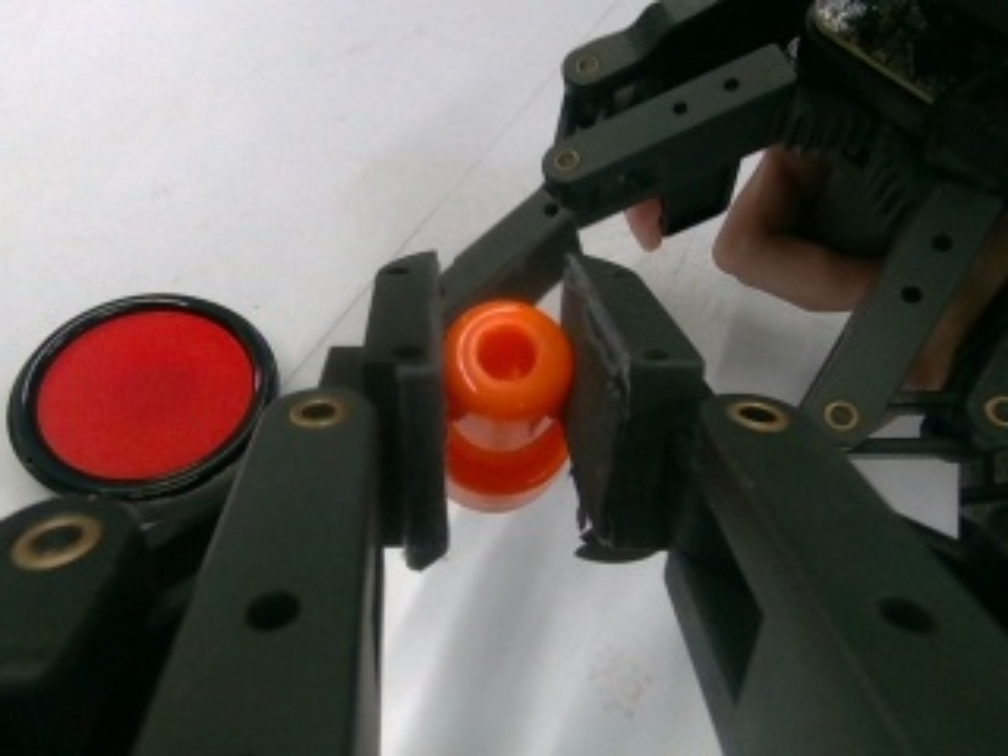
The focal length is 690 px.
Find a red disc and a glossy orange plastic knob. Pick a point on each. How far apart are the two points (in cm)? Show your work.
Red disc: at (146, 398), depth ≈ 18.2 cm
Glossy orange plastic knob: at (505, 344), depth ≈ 10.6 cm
Offset across the image ≈ 9.1 cm
Depth offset = 18.2 - 10.6 = 7.6 cm
Straight-line distance = √(offset across the image² + depth offset²) = √(9.1² + 7.6²) = 11.9 cm
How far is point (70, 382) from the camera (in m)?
0.182
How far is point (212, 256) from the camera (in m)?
0.231
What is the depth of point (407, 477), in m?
0.087
